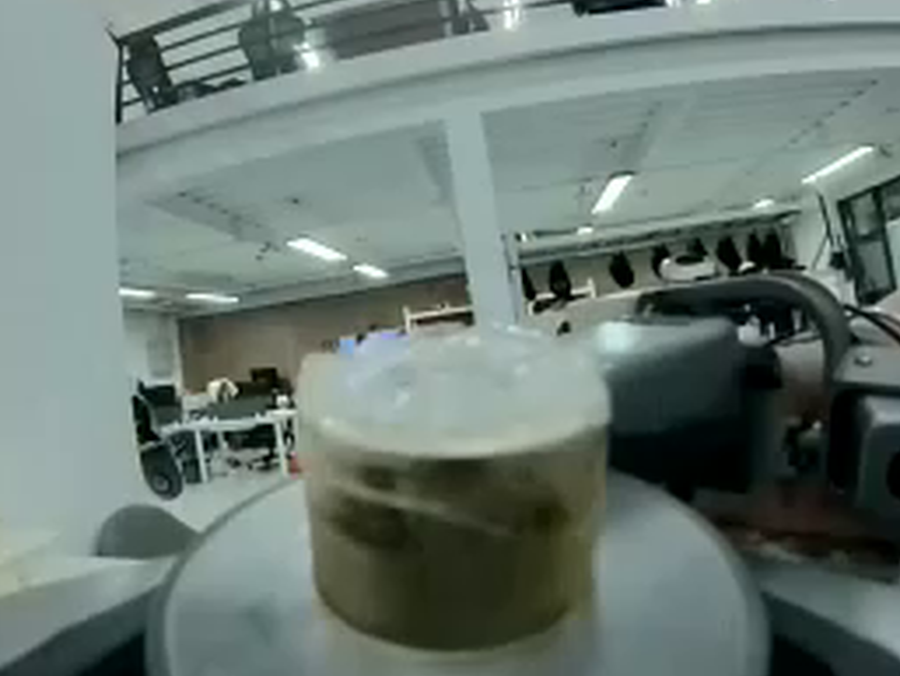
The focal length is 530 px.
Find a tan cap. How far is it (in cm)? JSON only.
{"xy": [453, 523], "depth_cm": 6.5}
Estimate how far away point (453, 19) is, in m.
3.195
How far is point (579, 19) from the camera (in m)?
2.873
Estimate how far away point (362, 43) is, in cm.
329.5
